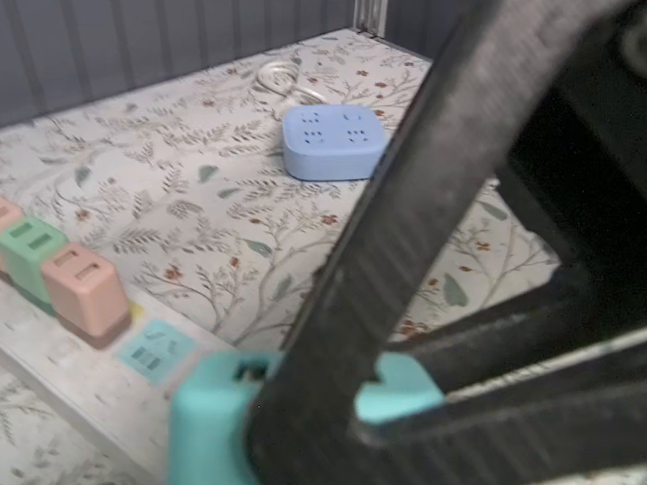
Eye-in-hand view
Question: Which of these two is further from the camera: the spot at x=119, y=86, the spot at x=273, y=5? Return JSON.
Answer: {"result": "spot at x=273, y=5"}

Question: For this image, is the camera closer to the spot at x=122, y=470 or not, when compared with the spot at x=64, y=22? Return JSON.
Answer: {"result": true}

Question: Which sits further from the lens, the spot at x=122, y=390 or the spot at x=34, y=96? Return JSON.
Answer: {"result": "spot at x=34, y=96"}

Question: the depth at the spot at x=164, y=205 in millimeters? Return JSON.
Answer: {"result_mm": 432}

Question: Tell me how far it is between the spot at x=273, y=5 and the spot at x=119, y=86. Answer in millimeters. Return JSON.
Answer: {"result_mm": 257}

